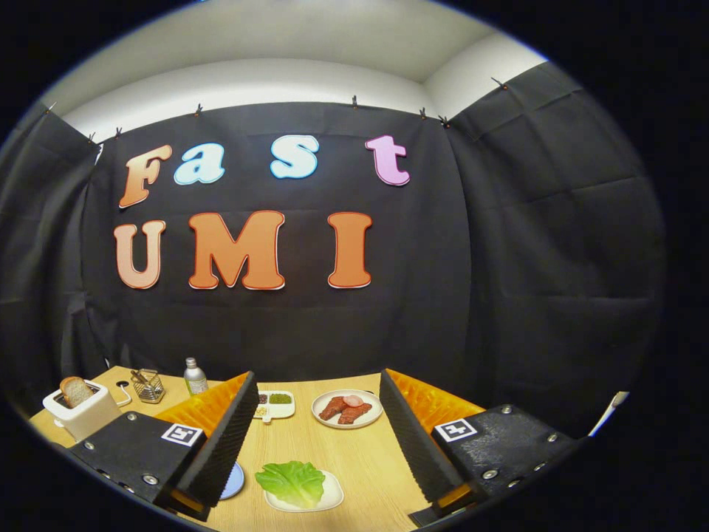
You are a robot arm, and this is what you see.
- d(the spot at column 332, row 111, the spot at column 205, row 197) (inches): 27.5
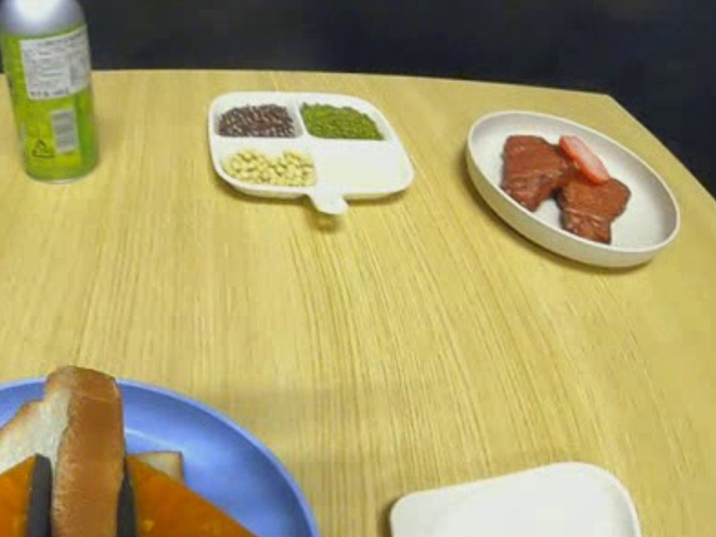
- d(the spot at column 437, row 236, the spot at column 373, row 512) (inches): 9.4
